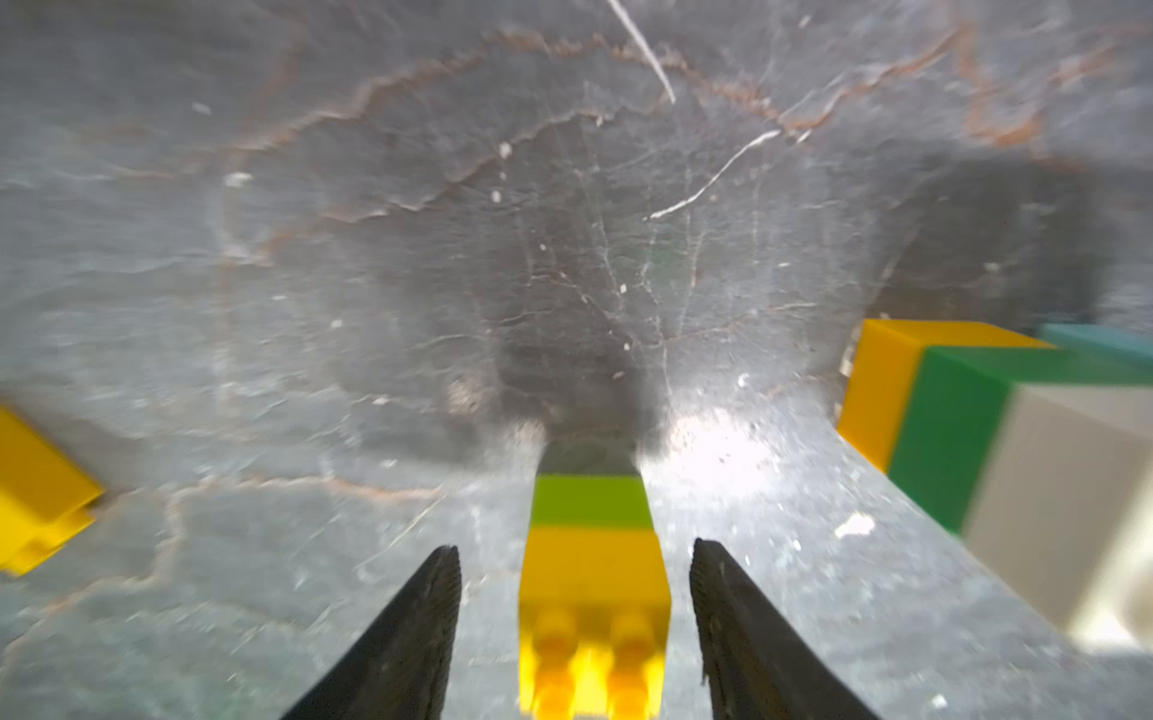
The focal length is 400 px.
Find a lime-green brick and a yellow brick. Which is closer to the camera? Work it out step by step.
Lime-green brick: pixel (574, 501), depth ≈ 10.8 cm
Yellow brick: pixel (594, 581), depth ≈ 8.5 cm
Depths: 8.5 < 10.8
Closer to the camera: yellow brick
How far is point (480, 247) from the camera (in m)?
0.10
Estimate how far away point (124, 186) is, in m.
0.09
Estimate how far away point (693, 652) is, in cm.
14.1
